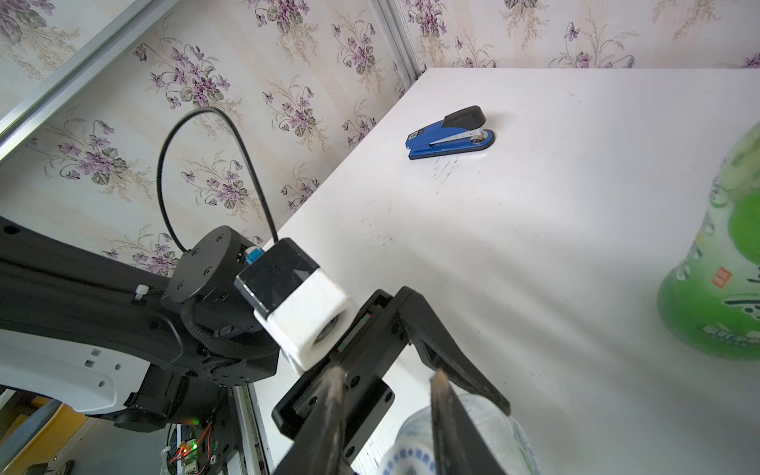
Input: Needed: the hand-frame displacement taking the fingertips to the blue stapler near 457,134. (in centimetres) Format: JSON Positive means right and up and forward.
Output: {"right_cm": 12.0, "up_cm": 3.1, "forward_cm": 40.5}
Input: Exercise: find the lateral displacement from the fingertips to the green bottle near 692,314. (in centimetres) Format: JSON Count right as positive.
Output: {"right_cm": 22.0}
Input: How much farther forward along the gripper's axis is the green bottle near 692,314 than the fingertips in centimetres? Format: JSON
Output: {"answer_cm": 8.5}
